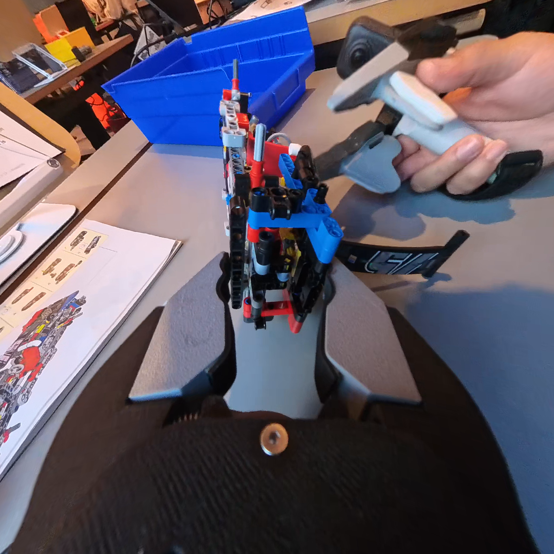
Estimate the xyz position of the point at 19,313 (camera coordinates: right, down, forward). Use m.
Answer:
(-0.297, 0.042, 0.268)

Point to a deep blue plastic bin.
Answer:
(209,90)

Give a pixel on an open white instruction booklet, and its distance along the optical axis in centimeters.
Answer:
(90, 287), 26.6 centimeters

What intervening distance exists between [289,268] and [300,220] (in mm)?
29

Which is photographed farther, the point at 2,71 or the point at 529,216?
the point at 2,71

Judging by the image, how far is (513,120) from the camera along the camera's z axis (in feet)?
0.581

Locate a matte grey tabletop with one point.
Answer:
[185,185]

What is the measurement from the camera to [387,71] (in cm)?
13.8

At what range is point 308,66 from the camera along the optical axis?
38.6 cm

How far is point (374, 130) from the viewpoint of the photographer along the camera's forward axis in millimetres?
198

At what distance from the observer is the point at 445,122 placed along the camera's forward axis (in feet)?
0.460

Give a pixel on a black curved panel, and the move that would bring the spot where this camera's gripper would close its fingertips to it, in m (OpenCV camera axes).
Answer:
(398, 263), offset (0.083, 0.006, 0.006)

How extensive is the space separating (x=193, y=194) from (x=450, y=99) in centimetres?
29.4

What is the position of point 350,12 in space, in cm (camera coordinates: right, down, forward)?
(12.4, -44.8, 39.3)

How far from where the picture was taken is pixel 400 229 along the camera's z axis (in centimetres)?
21.0

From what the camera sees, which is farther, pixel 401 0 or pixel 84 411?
pixel 401 0

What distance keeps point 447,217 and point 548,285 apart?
82 millimetres

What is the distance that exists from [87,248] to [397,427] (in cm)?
39.0

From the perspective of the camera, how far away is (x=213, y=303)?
0.094 metres

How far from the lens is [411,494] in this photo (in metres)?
0.043

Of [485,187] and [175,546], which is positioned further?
[485,187]
